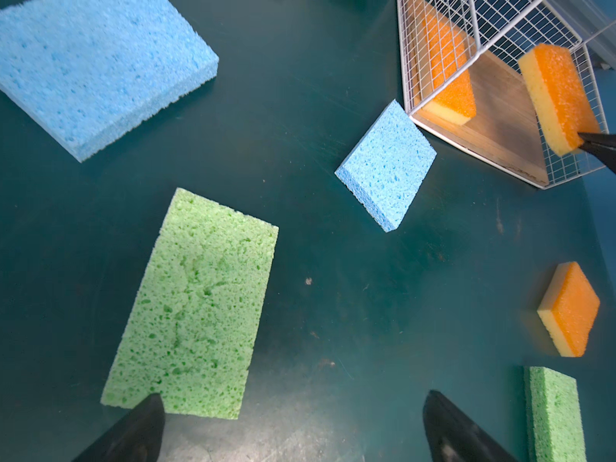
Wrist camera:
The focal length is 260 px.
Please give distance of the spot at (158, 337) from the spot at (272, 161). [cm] 14.4
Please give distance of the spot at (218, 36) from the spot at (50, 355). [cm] 23.8
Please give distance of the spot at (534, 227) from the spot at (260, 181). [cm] 41.1
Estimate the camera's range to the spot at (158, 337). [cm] 12.7
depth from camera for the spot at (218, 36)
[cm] 22.2
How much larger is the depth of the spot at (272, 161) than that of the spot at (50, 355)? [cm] 9.2
